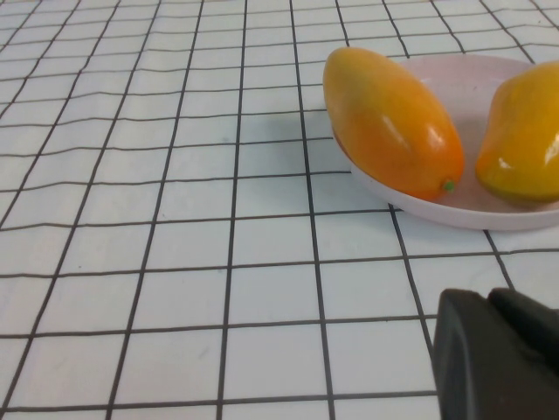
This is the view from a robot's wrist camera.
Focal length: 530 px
Operator: Of the point at (394, 35) and the pink plate seen at (454, 206), which is a longer way from the camera?
Robot: The point at (394, 35)
Operator: distance the point at (263, 29) and the pink plate seen at (454, 206)
Robot: 29.2 centimetres
Operator: Give me the depth of the point at (431, 72).
Robot: 39.9 centimetres
Operator: Checking: how far is the point at (394, 35) from the point at (293, 132)?
Robot: 17.0 centimetres
Operator: depth of the point at (263, 29)
Robot: 50.8 centimetres
Operator: depth check: the point at (293, 132) vs the point at (261, 291), which is farther
Robot: The point at (293, 132)
Operator: Depth estimate for the point at (501, 262), please.
Robot: 27.5 centimetres
